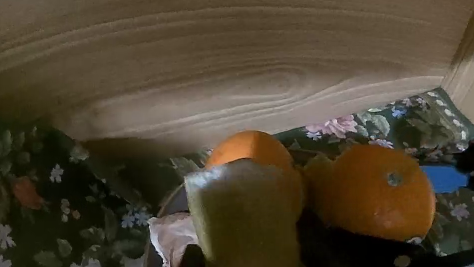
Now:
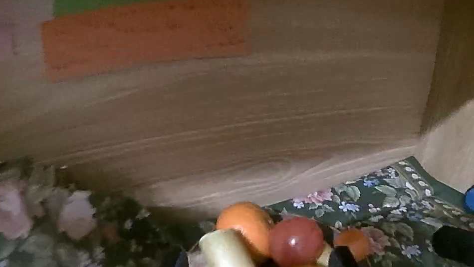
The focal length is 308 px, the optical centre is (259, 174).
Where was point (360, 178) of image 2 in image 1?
[386, 106]
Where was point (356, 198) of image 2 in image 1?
[387, 132]
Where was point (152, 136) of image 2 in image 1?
[98, 21]
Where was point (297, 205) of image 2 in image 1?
[312, 136]
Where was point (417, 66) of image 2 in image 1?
out of view
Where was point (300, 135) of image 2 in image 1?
[326, 38]
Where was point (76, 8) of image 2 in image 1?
out of view
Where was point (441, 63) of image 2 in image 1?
out of view
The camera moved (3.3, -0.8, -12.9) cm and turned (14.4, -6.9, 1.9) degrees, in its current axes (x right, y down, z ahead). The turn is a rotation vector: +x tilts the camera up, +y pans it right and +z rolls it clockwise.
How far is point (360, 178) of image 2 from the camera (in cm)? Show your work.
Match in image 1: (386, 106)
Lens distortion: too large to triangulate
Estimated depth ≈ 45.7 cm
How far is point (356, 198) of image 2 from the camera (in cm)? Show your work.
Match in image 1: (387, 132)
Lens distortion: too large to triangulate
Estimated depth ≈ 42.0 cm
